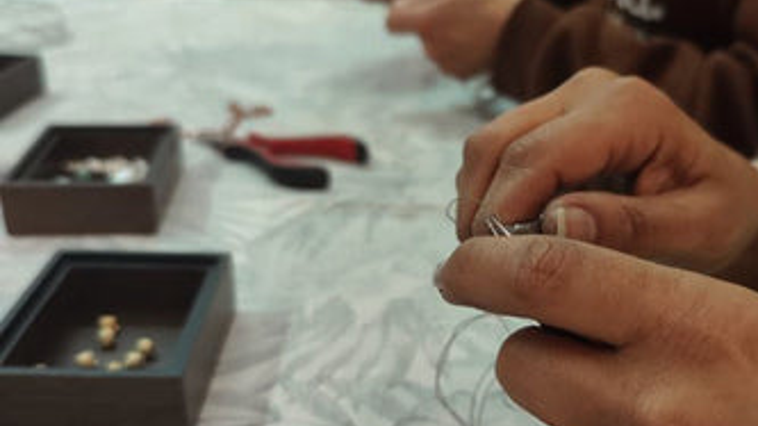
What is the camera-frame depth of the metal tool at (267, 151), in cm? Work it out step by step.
Edge pixels: (190, 136), (369, 161)
Real size across the view ≈ 14.4 cm
Apparent size = √((369 − 190)² + (161 − 136)²) = 181 px
Focal length ≈ 890 px
Depth = focal length × real size ÷ apparent size = 890 × 14.4 ÷ 181 = 70.8 cm
